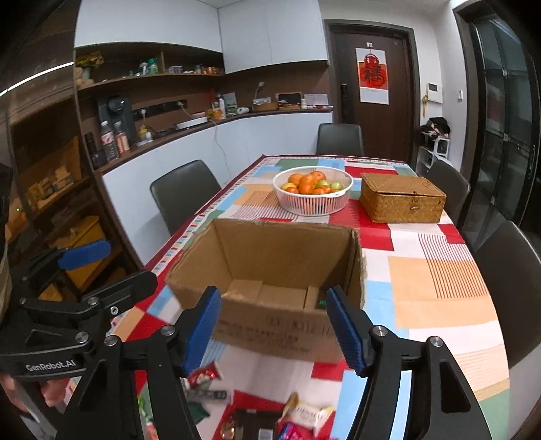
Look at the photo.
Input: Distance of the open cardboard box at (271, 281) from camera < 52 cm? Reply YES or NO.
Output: YES
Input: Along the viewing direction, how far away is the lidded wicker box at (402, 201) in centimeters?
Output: 48 cm from the camera.
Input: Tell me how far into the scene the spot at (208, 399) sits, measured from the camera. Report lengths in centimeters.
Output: It's about 21 cm away.
